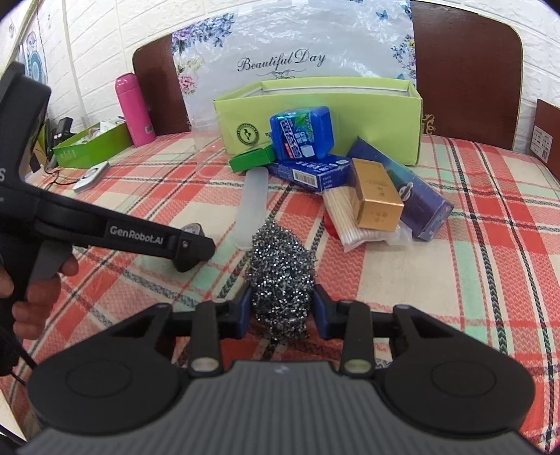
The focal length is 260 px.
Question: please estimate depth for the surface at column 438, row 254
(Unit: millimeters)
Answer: 186 mm

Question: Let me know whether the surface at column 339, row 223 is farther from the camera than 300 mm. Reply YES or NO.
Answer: NO

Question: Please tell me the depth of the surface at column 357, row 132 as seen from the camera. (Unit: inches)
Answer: 11.5 in

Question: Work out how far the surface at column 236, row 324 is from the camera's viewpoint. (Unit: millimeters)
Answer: 90 mm

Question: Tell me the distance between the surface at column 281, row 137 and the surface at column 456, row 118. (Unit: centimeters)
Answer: 32.5 cm

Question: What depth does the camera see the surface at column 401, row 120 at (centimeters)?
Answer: 25.7 cm

